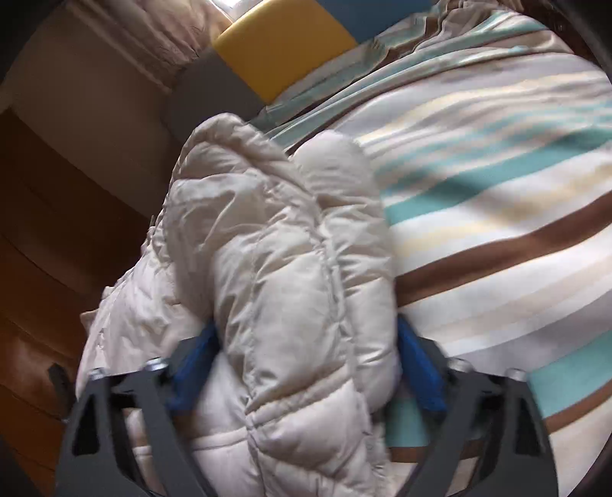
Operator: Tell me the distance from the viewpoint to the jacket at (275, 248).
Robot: It's 91 millimeters away.
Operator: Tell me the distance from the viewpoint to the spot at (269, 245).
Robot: It's 92 millimeters away.
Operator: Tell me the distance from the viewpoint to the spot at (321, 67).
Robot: It's 566 millimeters away.
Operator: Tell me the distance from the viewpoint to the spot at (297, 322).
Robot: It's 78 millimeters away.
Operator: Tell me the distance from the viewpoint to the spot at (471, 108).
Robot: It's 130 millimeters away.
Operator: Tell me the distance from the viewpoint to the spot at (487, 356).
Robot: It's 76 millimeters away.
